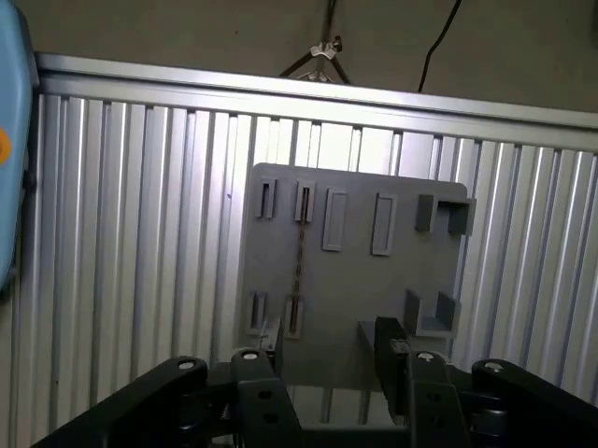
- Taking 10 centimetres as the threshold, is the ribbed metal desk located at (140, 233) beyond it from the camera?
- Yes.
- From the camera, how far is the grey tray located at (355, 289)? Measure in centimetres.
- Maybe 35.8 centimetres.
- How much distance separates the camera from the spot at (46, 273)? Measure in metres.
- Around 0.358 metres.
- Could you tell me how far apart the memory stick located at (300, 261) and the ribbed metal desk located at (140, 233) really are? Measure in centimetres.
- It's about 15.8 centimetres.
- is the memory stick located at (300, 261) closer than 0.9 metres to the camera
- Yes.
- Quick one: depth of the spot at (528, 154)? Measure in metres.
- Estimated at 0.357 metres.
